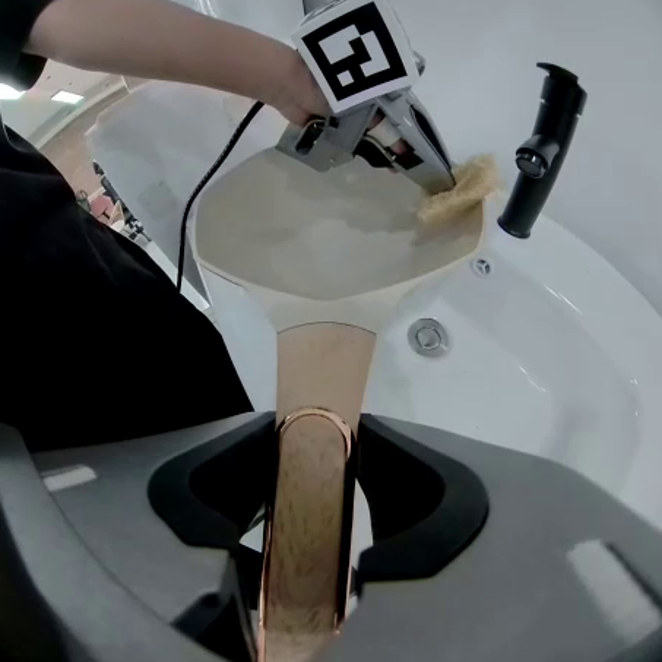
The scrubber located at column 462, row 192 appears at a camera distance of 17.2 cm.
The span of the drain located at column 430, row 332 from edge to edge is 5.5 cm.
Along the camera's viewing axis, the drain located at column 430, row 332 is 27.2 cm out.
